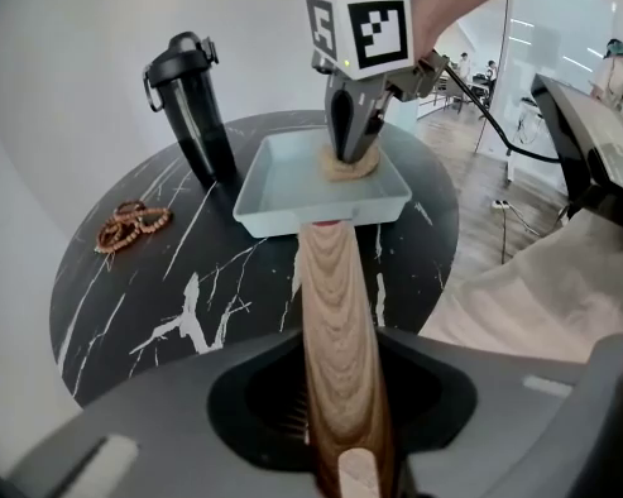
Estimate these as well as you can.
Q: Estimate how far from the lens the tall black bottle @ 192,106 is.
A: about 19.6 cm
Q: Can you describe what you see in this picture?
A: A round black table with white marble-like veins holds a dark bottle, a string of brown beads and a pale blue tray with a wooden handle, while another gripper with a black-and-white marker reaches toward a tan item in the tray.
